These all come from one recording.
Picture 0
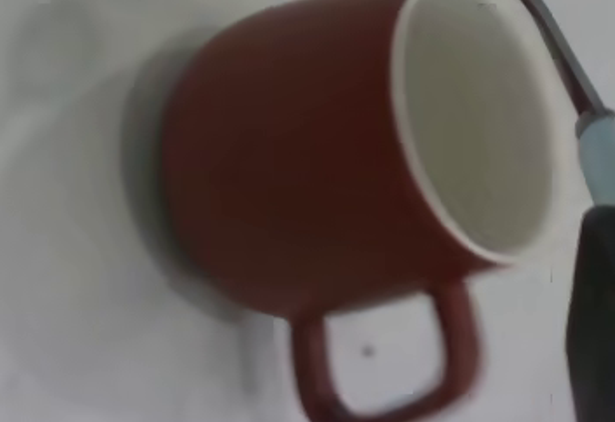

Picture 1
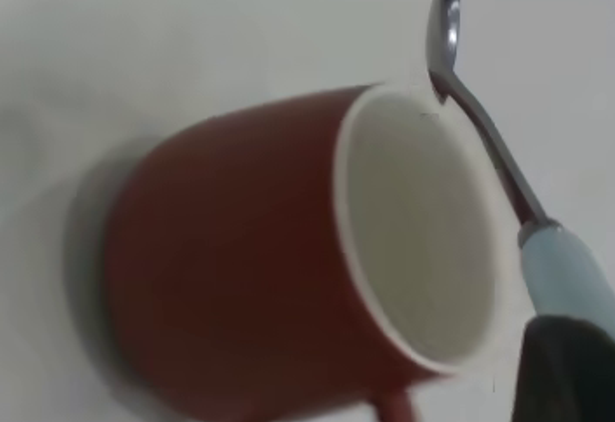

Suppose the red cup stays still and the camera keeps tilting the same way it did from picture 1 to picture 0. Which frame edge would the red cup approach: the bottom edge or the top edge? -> The top edge.
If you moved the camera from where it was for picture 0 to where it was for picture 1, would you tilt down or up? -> Up.
